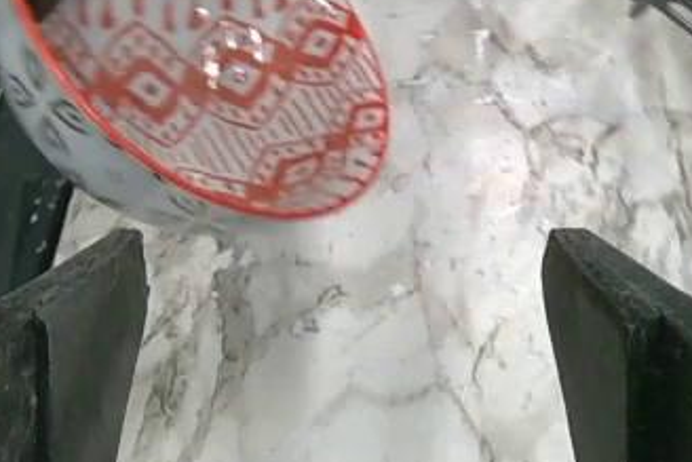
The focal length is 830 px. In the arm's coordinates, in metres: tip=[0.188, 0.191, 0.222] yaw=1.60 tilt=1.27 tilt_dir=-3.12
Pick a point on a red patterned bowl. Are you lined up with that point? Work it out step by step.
Red patterned bowl: at (203, 87)
Going straight down, the gripper lands at: (344, 383)
Gap right in the image ≈ -0.045 m
Gap up in the image ≈ 0.076 m
Image right, in the arm's axes = (cos(yaw), sin(yaw)) = (cos(1.60), sin(1.60)) = (-0.029, 1.000)
Image up, in the arm's axes = (-sin(yaw), cos(yaw)) = (-1.000, -0.029)
Move = gap right × image right + gap up × image up = -0.045 × (-0.029, 1.000) + 0.076 × (-1.000, -0.029) = (-0.075, -0.047) m
Target = tip + move = (0.188, 0.191) + (-0.075, -0.047) = (0.113, 0.144) m
Distance to move = √((-0.075)² + (-0.047)²) = 0.089 m
Lined up (within 0.02 m)? 0.089 ≥ 0.02, so no
